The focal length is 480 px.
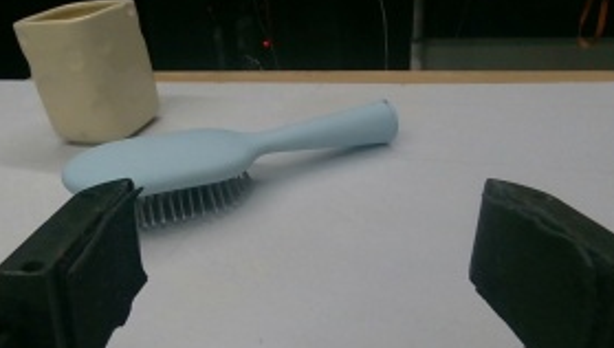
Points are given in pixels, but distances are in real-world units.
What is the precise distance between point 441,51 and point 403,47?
4.97 inches

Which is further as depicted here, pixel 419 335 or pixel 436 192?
pixel 436 192

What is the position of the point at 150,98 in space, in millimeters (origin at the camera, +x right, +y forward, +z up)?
(-142, 428, 69)

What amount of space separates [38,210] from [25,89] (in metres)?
0.345

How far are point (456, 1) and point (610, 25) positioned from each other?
0.411m

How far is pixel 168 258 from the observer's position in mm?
258

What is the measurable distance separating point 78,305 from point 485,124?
1.131ft

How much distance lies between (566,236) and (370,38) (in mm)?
1678

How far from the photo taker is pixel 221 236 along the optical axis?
0.272 m

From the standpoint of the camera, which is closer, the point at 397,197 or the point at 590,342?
the point at 590,342

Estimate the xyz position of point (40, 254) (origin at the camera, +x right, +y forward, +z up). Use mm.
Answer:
(-39, 67, -12)

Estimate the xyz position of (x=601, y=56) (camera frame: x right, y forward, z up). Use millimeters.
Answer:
(771, 1334, 308)

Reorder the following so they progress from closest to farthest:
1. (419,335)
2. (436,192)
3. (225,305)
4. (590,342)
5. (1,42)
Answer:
1. (590,342)
2. (419,335)
3. (225,305)
4. (436,192)
5. (1,42)

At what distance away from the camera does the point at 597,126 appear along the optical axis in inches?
13.50

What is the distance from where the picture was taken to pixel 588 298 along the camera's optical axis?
73mm

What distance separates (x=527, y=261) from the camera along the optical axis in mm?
86

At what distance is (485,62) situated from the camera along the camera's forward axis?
5.005 feet

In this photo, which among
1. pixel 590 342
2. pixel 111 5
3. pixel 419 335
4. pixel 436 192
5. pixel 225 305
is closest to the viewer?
pixel 590 342

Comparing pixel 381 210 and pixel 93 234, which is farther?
pixel 381 210

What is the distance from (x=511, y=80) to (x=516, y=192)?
0.427 m

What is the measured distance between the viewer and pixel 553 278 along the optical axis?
8.0 cm

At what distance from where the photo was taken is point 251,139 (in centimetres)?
30.4

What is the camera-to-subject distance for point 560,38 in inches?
54.19
